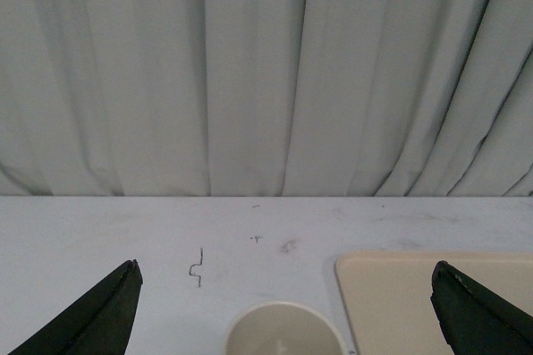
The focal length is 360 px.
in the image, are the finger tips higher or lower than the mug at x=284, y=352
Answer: higher
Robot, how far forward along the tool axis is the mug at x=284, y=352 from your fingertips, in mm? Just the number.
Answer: 136
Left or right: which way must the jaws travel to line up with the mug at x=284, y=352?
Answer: right
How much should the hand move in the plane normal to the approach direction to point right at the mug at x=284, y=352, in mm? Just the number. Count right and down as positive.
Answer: (28, 233)
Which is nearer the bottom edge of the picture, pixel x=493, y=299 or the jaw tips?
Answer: pixel x=493, y=299
